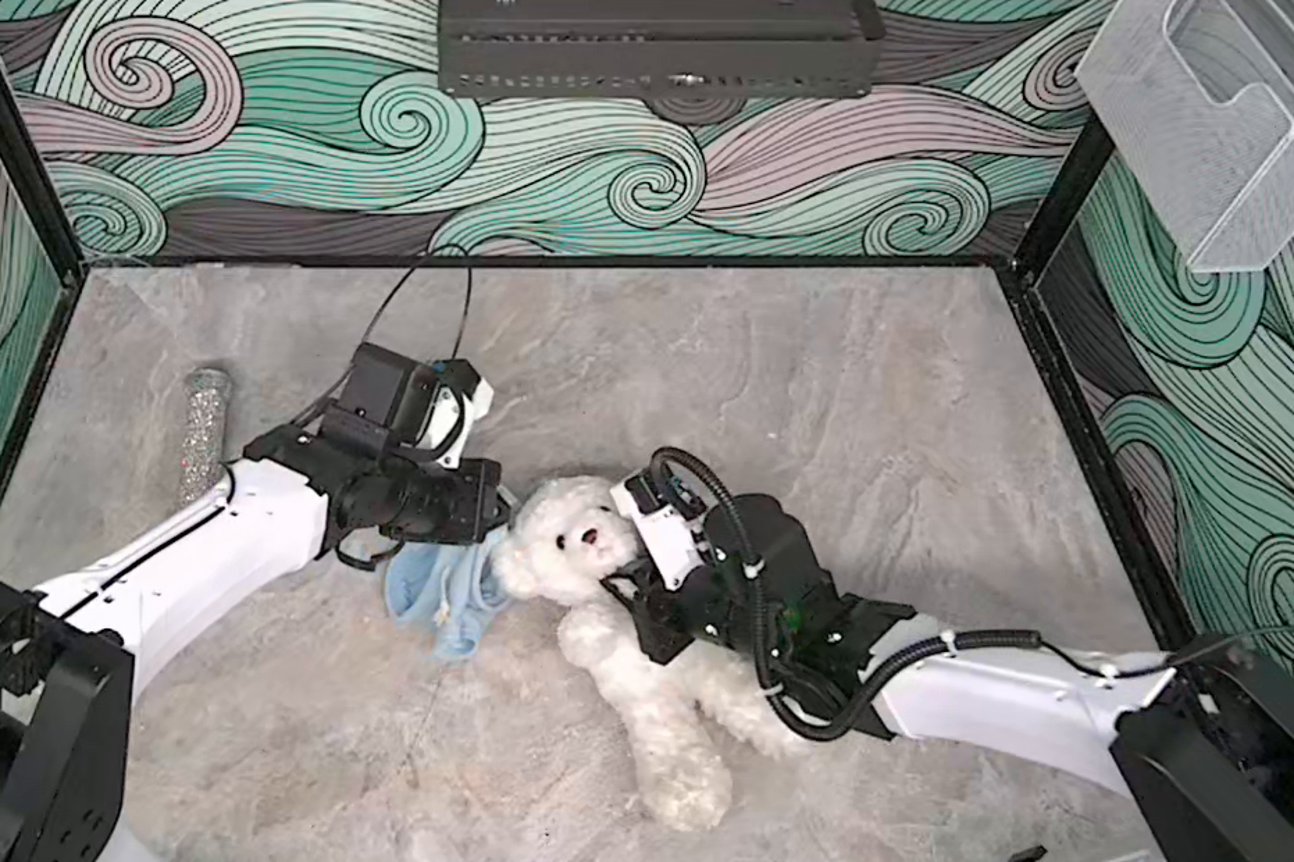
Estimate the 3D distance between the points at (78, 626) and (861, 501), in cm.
78.4
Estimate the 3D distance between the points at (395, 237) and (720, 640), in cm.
67.0
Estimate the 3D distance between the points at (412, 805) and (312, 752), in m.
0.098
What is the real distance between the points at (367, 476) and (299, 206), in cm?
66.5
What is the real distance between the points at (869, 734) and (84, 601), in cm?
48.0
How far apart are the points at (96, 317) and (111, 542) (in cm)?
30.8
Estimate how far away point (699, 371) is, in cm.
113.4
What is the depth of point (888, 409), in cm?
109.5
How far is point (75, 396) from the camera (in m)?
1.107
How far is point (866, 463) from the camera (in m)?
1.050
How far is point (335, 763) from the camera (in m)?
0.858
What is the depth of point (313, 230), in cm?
123.1
